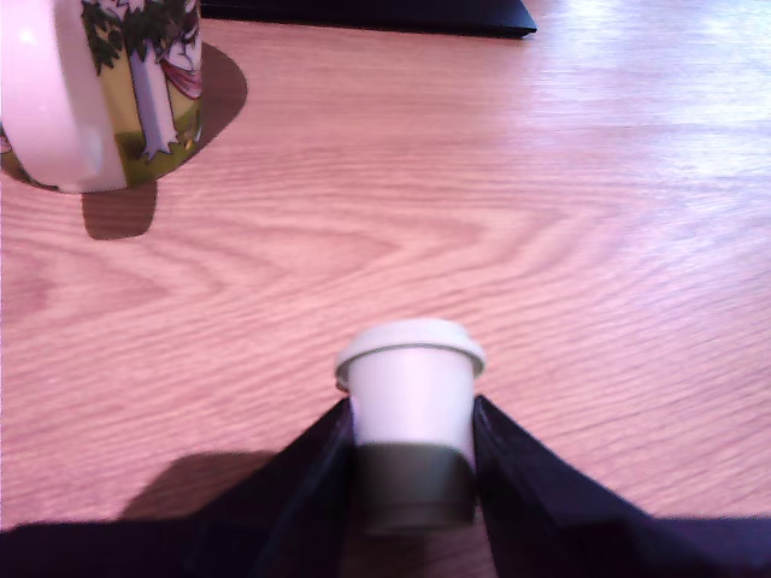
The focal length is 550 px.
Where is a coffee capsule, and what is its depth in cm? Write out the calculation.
Pixel: (410, 396)
Edge pixels: (404, 320), (430, 530)
Size in pixels = sqrt((430 - 404)^2 + (530 - 320)^2) = 212 px
Physical size: about 4.2 cm
Depth = focal length * physical size / size in pixels = 550 * 4.2 / 212 = 10.9 cm
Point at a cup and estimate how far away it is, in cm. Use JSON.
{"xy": [109, 84], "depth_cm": 14.9}
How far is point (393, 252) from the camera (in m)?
0.183
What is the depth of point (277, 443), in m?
0.136
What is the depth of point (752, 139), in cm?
26.8
